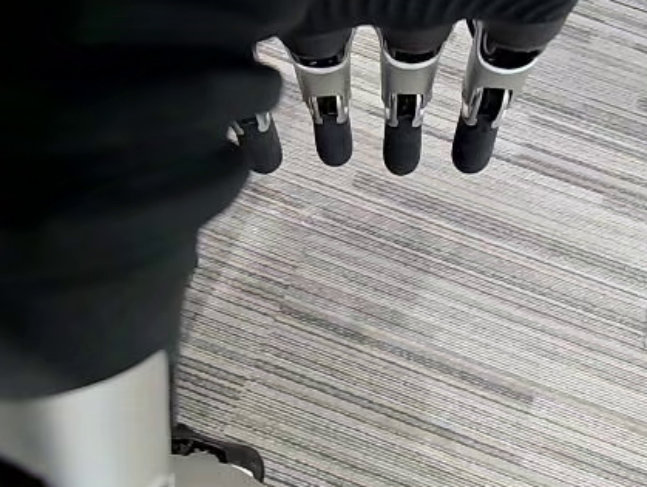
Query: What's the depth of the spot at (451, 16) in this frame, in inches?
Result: About 3.4 in from the camera.
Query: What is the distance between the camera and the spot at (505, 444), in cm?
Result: Around 53.9 cm.
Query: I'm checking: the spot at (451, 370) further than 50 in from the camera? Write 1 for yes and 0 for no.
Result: 0
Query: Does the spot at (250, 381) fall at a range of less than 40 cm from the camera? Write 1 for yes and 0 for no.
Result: 0
